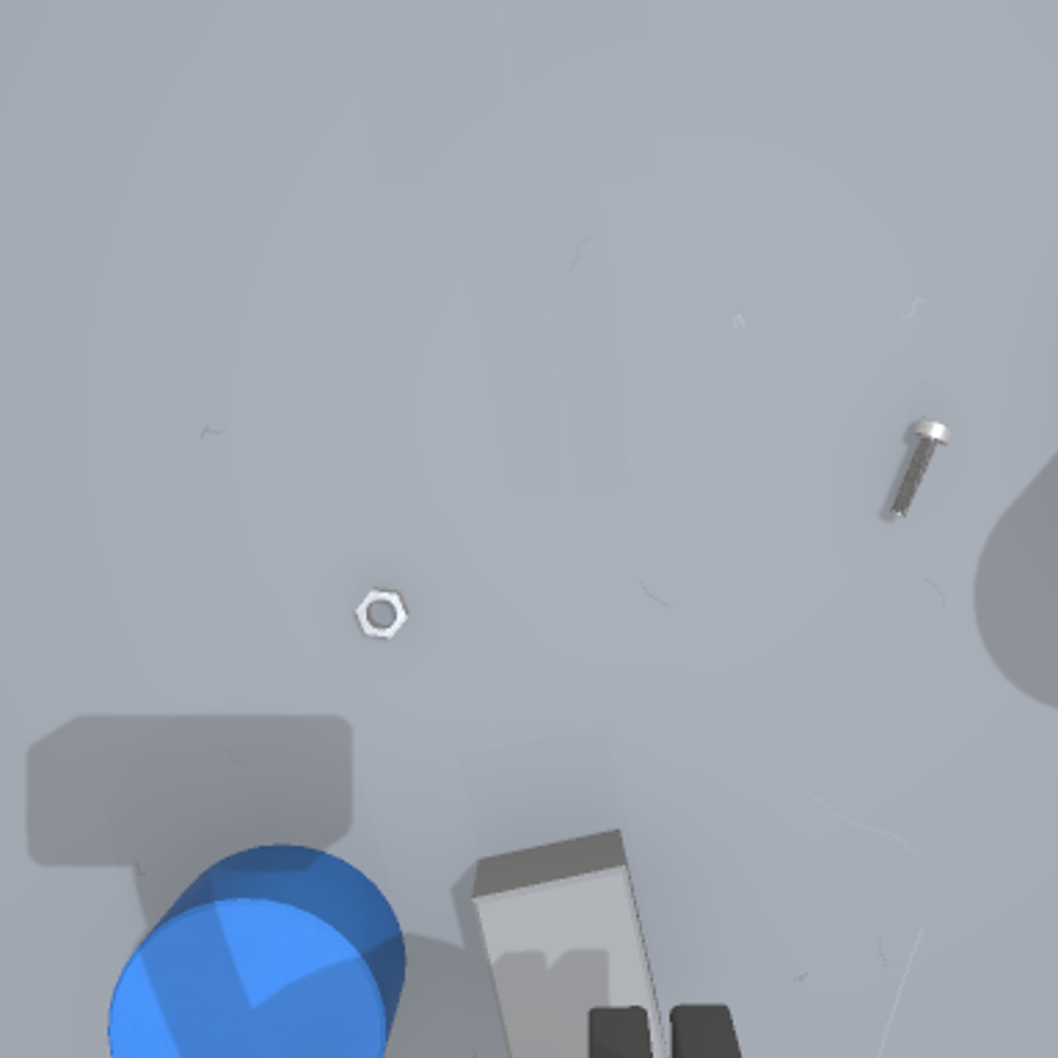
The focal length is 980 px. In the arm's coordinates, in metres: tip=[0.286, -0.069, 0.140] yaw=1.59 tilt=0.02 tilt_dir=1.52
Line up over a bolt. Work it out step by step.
Bolt: pixel (921, 458)
Where the gripper would land: (626, 857)
Gap right in the picture ≈ 0.066 m
Gap up in the picture ≈ 0.090 m
Picture right, in the arm's axes = (cos(yaw), sin(yaw)) = (cos(1.59), sin(1.59)) = (-0.019, 1.000)
Picture up, in the arm's axes = (-sin(yaw), cos(yaw)) = (-1.000, -0.019)
Move = gap right × picture right + gap up × picture up = 0.066 × (-0.019, 1.000) + 0.090 × (-1.000, -0.019) = (-0.091, 0.064) m
Goal = tip + move = (0.286, -0.069) + (-0.091, 0.064) = (0.195, -0.005) m
Distance to move = √((-0.091)² + 0.064²) = 0.111 m
Lined up to begin with (within 0.02 m)? 0.111 ≥ 0.02, so no
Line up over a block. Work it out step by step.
Block: pixel (563, 943)
Where the gripper would land: (626, 857)
Gap right in the picture ≈ -0.015 m
Gap up in the picture ≈ -0.009 m
Picture right, in the arm's axes = (cos(yaw), sin(yaw)) = (cos(1.59), sin(1.59)) = (-0.019, 1.000)
Picture up, in the arm's axes = (-sin(yaw), cos(yaw)) = (-1.000, -0.019)
Move = gap right × picture right + gap up × picture up = -0.015 × (-0.019, 1.000) + (-0.009) × (-1.000, -0.019) = (0.009, -0.015) m
Goal = tip + move = (0.286, -0.069) + (0.009, -0.015) = (0.295, -0.084) m
Distance to move = √(0.009² + (-0.015)²) = 0.017 m
Lined up to begin with (within 0.02 m)? 0.017 < 0.02, so yes
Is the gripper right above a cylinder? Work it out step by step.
Cylinder: pixel (265, 965)
Where the gripper would land: (626, 857)
Gap right in the picture ≈ -0.074 m
Gap up in the picture ≈ -0.008 m
Picture right, in the arm's axes = (cos(yaw), sin(yaw)) = (cos(1.59), sin(1.59)) = (-0.019, 1.000)
Picture up, in the arm's axes = (-sin(yaw), cos(yaw)) = (-1.000, -0.019)
Move = gap right × picture right + gap up × picture up = -0.074 × (-0.019, 1.000) + (-0.008) × (-1.000, -0.019) = (0.009, -0.074) m
Goal = tip + move = (0.286, -0.069) + (0.009, -0.074) = (0.295, -0.143) m
Distance to move = √(0.009² + (-0.074)²) = 0.075 m
Lined up (within 0.02 m)? 0.075 ≥ 0.02, so no
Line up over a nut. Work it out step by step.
Nut: pixel (367, 615)
Where the gripper would land: (626, 857)
Gap right in the picture ≈ -0.056 m
Gap up in the picture ≈ 0.058 m
Picture right, in the arm's axes = (cos(yaw), sin(yaw)) = (cos(1.59), sin(1.59)) = (-0.019, 1.000)
Picture up, in the arm's axes = (-sin(yaw), cos(yaw)) = (-1.000, -0.019)
Move = gap right × picture right + gap up × picture up = -0.056 × (-0.019, 1.000) + 0.058 × (-1.000, -0.019) = (-0.057, -0.057) m
Goal = tip + move = (0.286, -0.069) + (-0.057, -0.057) = (0.229, -0.126) m
Distance to move = √((-0.057)² + (-0.057)²) = 0.081 m
Lined up to begin with (within 0.02 m)? 0.081 ≥ 0.02, so no
